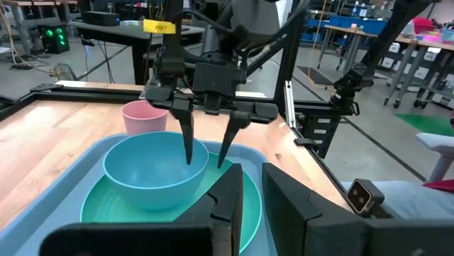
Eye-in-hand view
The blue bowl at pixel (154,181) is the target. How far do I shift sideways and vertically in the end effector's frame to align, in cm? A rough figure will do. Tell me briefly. Shift 13 cm left and 16 cm down.
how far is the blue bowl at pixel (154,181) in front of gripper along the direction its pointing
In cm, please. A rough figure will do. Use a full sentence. In the gripper's forward direction, the gap from the tips to the blue bowl at pixel (154,181) measures 24 cm.
